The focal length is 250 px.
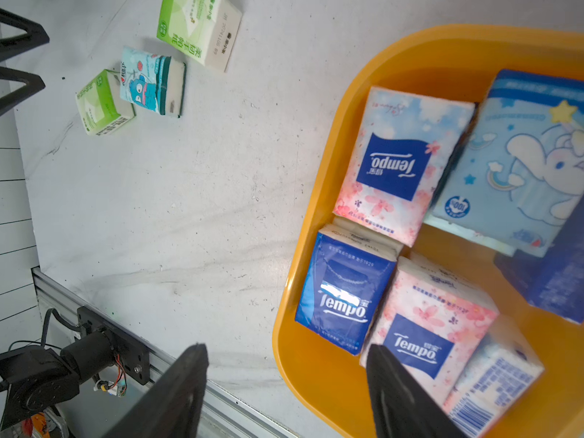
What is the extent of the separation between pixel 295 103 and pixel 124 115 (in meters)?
0.227

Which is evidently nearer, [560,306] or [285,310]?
[560,306]

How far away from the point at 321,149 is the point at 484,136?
117 millimetres

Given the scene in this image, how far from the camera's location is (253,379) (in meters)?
0.297

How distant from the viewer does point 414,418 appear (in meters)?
0.066

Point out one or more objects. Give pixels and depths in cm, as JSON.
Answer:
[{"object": "cartoon elephant", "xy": [537, 162], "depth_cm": 11.5}]

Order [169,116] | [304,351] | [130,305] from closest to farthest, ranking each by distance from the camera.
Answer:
[304,351], [169,116], [130,305]

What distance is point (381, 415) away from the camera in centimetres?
8.5

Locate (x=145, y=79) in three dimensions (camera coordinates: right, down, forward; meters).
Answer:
(-0.154, -0.137, 0.254)

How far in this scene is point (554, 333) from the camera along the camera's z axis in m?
0.145

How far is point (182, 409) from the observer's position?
0.076 meters

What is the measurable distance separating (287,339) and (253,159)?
6.24 inches

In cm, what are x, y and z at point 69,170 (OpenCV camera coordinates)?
(-37.4, -7.6, 40.4)

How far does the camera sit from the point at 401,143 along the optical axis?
0.441 feet

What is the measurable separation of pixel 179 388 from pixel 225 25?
251 millimetres

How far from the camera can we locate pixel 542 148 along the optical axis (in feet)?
0.374

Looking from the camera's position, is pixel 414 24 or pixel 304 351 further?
pixel 304 351

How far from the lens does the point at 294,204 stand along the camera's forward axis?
0.236 m
